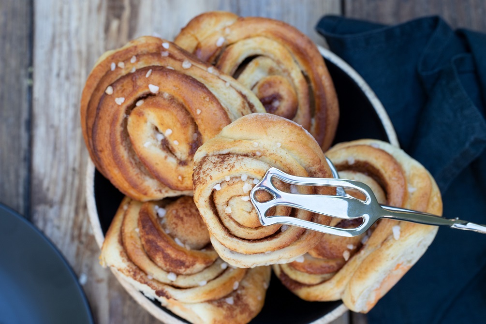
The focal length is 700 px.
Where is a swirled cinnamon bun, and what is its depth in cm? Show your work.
Pixel: (155, 115)
Opposite edges: (95, 165), (212, 68)
Size in pixels = sqrt((212 - 95)**2 + (165 - 68)**2) = 152 px
Actual size ~ 9.0 cm
Depth = focal length * actual size / size in pixels = 700 * 9.0 / 152 = 41.4 cm
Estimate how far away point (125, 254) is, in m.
0.424
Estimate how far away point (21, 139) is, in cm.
51.8
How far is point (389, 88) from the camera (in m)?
0.501
